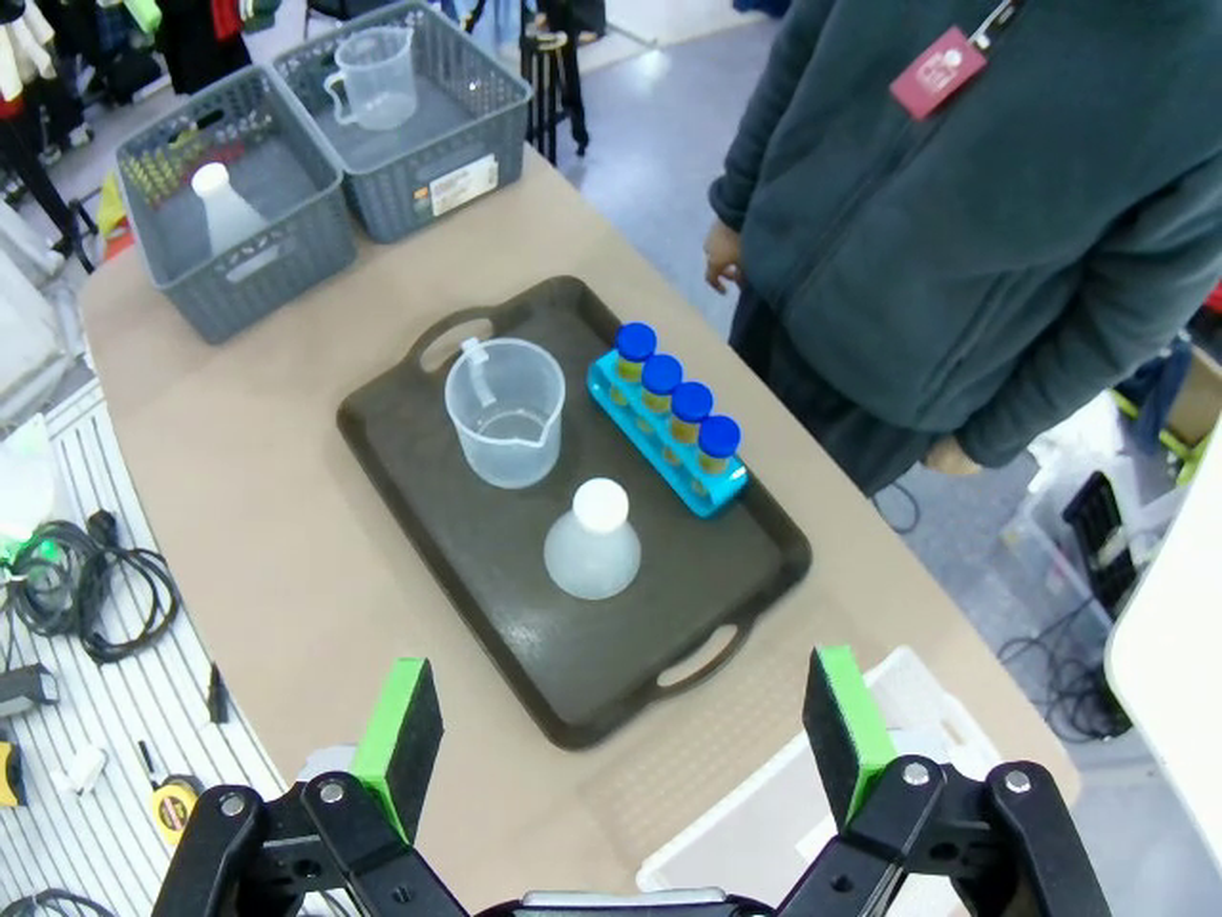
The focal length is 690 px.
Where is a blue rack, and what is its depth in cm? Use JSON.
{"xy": [707, 491], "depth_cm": 59.5}
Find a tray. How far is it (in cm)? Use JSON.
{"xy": [583, 663], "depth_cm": 57.6}
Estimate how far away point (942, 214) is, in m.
0.490
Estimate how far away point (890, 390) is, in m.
0.649
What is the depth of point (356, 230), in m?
0.742
